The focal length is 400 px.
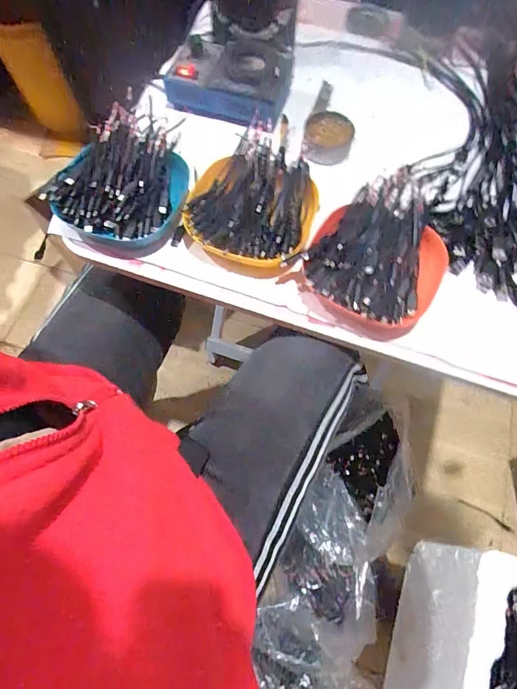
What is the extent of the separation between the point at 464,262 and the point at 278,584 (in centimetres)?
58.1

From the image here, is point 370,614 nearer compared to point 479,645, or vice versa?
point 479,645

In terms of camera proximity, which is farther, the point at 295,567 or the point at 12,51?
the point at 12,51

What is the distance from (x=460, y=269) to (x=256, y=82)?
35.3 cm

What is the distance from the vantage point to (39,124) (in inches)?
46.09

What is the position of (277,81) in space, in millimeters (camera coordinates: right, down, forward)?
(25, -346, 528)

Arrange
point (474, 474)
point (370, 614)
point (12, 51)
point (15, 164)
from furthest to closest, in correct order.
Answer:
1. point (15, 164)
2. point (12, 51)
3. point (474, 474)
4. point (370, 614)

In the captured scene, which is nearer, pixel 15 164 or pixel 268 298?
pixel 268 298

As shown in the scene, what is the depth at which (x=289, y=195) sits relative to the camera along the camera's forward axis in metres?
0.45

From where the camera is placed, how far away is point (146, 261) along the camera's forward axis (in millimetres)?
442

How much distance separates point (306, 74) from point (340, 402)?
1.434 feet

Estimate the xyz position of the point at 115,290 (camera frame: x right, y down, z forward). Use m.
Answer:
(-0.185, -0.070, 0.519)

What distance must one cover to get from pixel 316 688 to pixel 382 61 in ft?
2.80

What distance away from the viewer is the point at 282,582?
677mm

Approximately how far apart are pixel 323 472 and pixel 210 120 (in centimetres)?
56.5

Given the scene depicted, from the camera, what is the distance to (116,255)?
0.45 m

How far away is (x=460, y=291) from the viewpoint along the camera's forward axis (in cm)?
43.3

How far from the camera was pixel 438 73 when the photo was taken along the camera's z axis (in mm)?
572

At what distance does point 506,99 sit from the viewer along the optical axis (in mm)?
560

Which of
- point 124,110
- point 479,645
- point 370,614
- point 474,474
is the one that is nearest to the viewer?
point 479,645

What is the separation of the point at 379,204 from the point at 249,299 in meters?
0.17

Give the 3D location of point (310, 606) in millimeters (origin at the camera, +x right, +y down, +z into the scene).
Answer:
(85, 427, 652)

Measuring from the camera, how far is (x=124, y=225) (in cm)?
43.2
